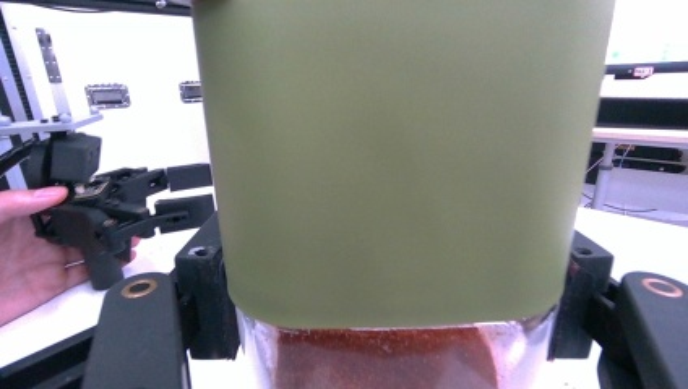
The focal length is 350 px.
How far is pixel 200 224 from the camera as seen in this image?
257 millimetres

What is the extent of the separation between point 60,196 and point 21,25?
5.277ft

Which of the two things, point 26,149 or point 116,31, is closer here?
point 26,149

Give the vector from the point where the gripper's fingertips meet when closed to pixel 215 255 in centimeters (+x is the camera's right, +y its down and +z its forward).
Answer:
(-3.6, 0.6, -3.8)

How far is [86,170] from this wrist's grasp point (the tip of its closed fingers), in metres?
0.243

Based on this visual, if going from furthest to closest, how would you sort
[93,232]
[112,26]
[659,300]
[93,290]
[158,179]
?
[112,26]
[158,179]
[93,290]
[93,232]
[659,300]

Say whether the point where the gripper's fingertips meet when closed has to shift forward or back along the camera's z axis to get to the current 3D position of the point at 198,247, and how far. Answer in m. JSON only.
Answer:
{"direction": "back", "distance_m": 0.035}

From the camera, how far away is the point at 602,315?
71 millimetres

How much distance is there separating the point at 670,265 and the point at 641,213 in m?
1.337

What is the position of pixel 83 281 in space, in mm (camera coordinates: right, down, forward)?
(-219, 74, 295)

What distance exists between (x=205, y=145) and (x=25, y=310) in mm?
1720

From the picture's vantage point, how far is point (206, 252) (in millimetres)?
76

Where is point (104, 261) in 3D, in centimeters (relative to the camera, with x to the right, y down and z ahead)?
(-19.0, 5.4, 27.9)

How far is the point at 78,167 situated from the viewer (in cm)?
24.8

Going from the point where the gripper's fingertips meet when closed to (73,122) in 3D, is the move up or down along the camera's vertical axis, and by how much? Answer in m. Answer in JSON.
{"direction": "up", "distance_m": 0.055}

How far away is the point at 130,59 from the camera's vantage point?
1572mm

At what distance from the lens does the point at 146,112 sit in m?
1.651

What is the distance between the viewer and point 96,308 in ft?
0.862

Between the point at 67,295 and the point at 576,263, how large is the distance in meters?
0.346

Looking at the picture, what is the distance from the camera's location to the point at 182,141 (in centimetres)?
178.7

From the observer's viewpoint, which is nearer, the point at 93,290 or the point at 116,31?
the point at 93,290

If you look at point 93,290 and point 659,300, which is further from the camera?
point 93,290

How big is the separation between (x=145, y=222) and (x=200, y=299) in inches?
7.45

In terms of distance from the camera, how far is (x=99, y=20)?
147.3 centimetres

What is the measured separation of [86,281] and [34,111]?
1511 millimetres

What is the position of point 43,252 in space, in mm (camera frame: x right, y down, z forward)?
(-235, 46, 273)

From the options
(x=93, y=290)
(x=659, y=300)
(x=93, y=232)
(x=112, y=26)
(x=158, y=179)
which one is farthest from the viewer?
(x=112, y=26)
